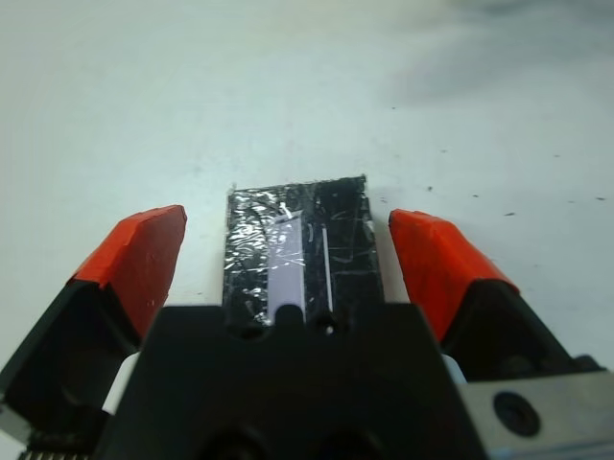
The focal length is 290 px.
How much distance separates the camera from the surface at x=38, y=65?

Roughly 191 mm from the viewpoint.

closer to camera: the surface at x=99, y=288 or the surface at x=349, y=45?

The surface at x=99, y=288 is closest.

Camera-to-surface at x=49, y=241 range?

That's 140 mm.

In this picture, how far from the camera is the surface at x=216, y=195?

Roughly 134 mm from the viewpoint.

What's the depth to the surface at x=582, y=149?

That's 114 mm.

